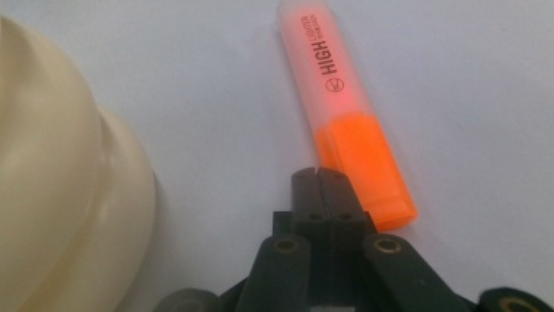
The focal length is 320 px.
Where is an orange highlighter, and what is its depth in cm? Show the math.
Location: (337, 94)
Opposite edges: (311, 127), (368, 102)
Size in the image = sqrt((368 - 311)^2 + (127 - 102)^2) = 62 px
Real size ≈ 2.5 cm
Depth = focal length * real size / size in the image = 320 * 2.5 / 62 = 12.9 cm
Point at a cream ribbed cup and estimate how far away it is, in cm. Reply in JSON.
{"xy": [45, 181], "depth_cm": 6.3}
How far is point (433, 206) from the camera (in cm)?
11.1
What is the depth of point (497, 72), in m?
0.136
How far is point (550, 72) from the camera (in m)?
0.133
